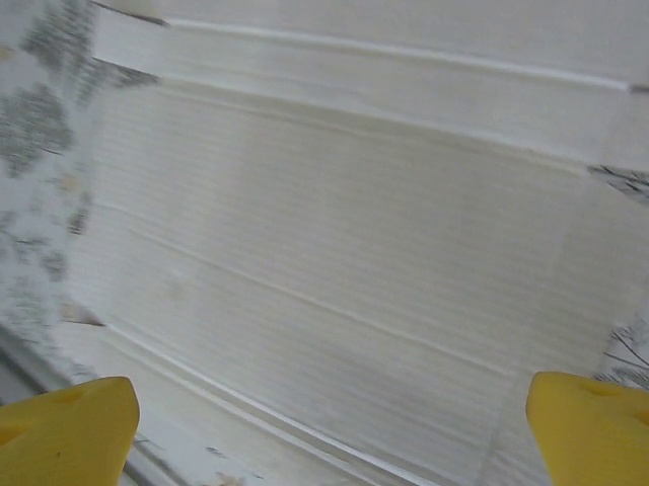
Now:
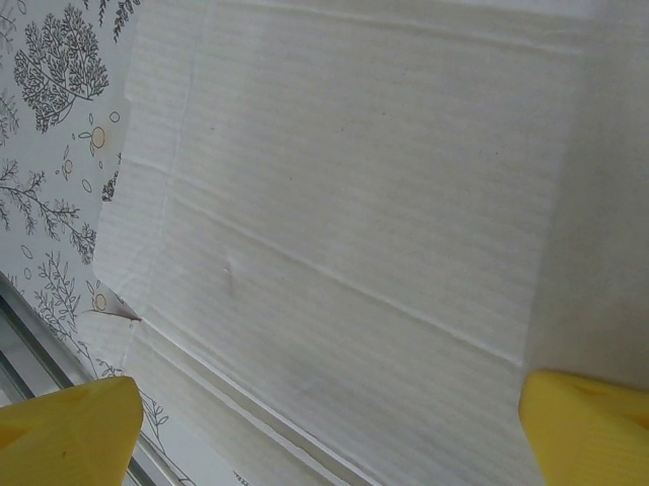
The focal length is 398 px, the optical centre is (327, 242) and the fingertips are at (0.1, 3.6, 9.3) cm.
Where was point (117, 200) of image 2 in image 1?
[84, 233]
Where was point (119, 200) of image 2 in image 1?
[86, 233]
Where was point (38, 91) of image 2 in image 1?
[7, 146]
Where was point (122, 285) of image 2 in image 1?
[88, 297]
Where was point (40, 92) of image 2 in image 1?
[9, 147]
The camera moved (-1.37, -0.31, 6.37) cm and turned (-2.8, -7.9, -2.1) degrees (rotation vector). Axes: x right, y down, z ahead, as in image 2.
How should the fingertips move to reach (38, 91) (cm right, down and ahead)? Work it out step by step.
Same point in image 1: (7, 146)
Lens distortion: small
With the camera's turn undone = (7, 146) rotated by (2.8, 7.9, 2.1) degrees = (89, 125)
Parallax in x = 89 - 38 = 51 px
Pixels from centre = 89 - 327 = -238 px
Depth = (focal length * move right - pixels from centre * move ahead) / parallax = (398 * (-1.37) - (-238) * 6.37) / 51 = (-545.26 - (-1516.06)) / 51 = 970.8 / 51 = 19.0 cm
Right of the camera ~ -14.0 cm
Down from the camera ~ -7.4 cm
From the fingertips = (right, down, depth) - fingertips = (-14.0, -7.4, 19.0) - (0.1, 3.6, 9.3) = (-14.1, -11.0, 9.7) cm
Would the fingertips close on that exact spot? no
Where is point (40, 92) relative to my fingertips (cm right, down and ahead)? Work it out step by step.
Same point in image 1: (9, 147)
Lens distortion: small
With the camera's turn undone = (9, 147) rotated by (2.8, 7.9, 2.1) degrees = (91, 126)
Parallax in x = 91 - 40 = 51 px
Pixels from centre = 91 - 327 = -236 px
Depth = (focal length * move right - pixels from centre * move ahead) / parallax = (398 * (-1.37) - (-236) * 6.37) / 51 = (-545.26 - (-1503.32)) / 51 = 958.06 / 51 = 18.8 cm
Right of the camera ~ -13.8 cm
Down from the camera ~ -7.2 cm
From the fingertips = (right, down, depth) - fingertips = (-13.8, -7.2, 18.8) - (0.1, 3.6, 9.3) = (-13.9, -10.8, 9.5) cm
Would the fingertips close on that exact spot? no
